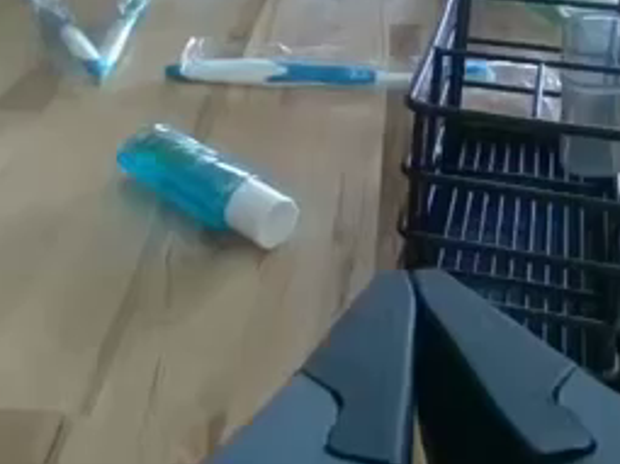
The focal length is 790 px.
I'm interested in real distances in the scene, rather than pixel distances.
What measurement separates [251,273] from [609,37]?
0.520ft

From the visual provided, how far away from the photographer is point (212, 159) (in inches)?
12.97

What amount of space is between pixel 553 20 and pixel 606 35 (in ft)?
0.724

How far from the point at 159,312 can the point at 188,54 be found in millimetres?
213

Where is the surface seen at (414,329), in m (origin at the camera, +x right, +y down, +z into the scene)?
(0.011, 0.010, 0.086)

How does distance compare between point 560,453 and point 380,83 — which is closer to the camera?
point 560,453

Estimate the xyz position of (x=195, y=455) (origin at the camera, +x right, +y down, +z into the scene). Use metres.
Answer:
(-0.033, 0.064, 0.236)

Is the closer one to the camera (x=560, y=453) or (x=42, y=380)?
(x=560, y=453)

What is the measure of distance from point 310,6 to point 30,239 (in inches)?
10.56

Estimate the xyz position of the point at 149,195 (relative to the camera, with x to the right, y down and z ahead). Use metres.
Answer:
(-0.068, -0.016, 0.340)

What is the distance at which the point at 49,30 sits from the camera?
47.2 cm

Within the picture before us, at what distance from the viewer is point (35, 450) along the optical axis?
0.779 ft

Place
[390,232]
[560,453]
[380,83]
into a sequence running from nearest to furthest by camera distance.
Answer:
[560,453] < [390,232] < [380,83]

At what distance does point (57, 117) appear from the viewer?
1.293 ft

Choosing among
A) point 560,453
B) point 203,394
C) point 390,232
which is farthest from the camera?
point 390,232

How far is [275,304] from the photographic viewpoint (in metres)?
0.285

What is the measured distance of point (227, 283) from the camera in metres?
0.295

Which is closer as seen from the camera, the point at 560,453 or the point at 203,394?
the point at 560,453

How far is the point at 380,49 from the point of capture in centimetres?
45.4

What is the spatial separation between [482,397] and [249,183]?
0.248 meters

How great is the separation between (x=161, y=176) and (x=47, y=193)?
0.168 ft

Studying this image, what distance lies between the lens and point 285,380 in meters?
0.257

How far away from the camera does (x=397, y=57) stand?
44.8 cm
